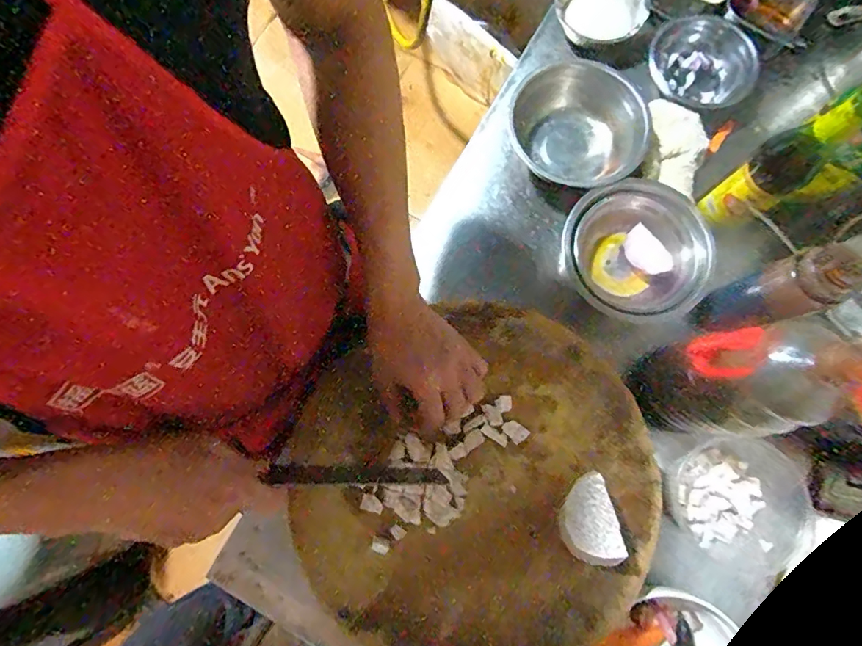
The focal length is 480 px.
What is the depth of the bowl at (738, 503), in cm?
54.6
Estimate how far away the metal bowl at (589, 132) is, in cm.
64.4
